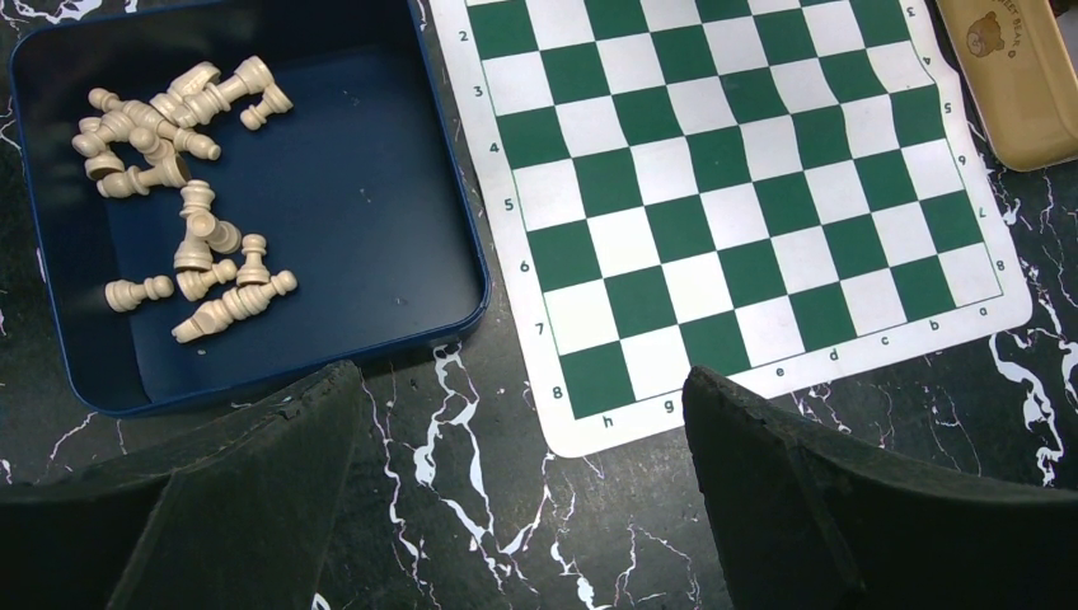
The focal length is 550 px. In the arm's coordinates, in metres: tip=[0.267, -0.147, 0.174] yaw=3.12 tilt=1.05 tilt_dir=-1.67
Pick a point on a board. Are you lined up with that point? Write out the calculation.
Board: pixel (750, 229)
Going straight down, the gripper lands at: (485, 390)
Gap right in the picture ~ 0.162 m
Gap up in the picture ~ 0.099 m
Picture right, in the arm's axes = (cos(yaw), sin(yaw)) = (cos(3.12), sin(3.12)) = (-1.000, 0.022)
Picture up, in the arm's axes = (-sin(yaw), cos(yaw)) = (-0.022, -1.000)
Move = gap right * picture right + gap up * picture up = 0.162 * (-1.000, 0.022) + 0.099 * (-0.022, -1.000) = (-0.164, -0.095) m
New position = tip + move = (0.267, -0.147) + (-0.164, -0.095) = (0.103, -0.242) m
Length of the move = sqrt((-0.164)**2 + (-0.095)**2) = 0.190 m
Lined up (within 0.02 m)? 0.190 >= 0.02, so no
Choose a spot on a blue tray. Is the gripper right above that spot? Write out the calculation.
Blue tray: pixel (338, 183)
Going straight down, the gripper lands at: (485, 390)
Gap right in the picture ~ -0.086 m
Gap up in the picture ~ 0.115 m
Picture right, in the arm's axes = (cos(yaw), sin(yaw)) = (cos(3.12), sin(3.12)) = (-1.000, 0.022)
Picture up, in the arm's axes = (-sin(yaw), cos(yaw)) = (-0.022, -1.000)
Move = gap right * picture right + gap up * picture up = -0.086 * (-1.000, 0.022) + 0.115 * (-0.022, -1.000) = (0.083, -0.117) m
New position = tip + move = (0.267, -0.147) + (0.083, -0.117) = (0.350, -0.264) m
Length of the move = sqrt(0.083**2 + (-0.117)**2) = 0.143 m
Lined up (within 0.02 m)? 0.143 >= 0.02, so no
